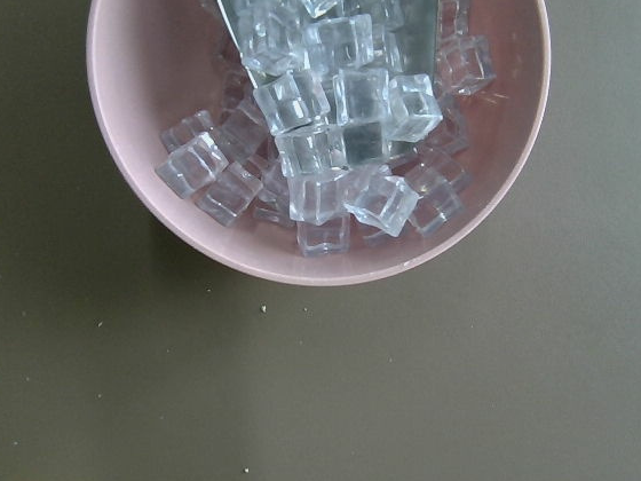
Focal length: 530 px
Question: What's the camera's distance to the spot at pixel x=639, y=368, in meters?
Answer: Approx. 0.332 meters

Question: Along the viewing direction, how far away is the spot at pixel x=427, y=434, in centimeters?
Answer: Approx. 33.0 centimeters

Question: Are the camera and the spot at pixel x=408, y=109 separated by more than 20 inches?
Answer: No

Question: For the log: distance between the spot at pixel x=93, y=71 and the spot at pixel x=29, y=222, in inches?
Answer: Approx. 5.5 inches

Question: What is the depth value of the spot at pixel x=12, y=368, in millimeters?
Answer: Approx. 324 millimeters

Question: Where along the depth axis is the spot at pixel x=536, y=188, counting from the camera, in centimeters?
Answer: Approx. 32.8 centimeters

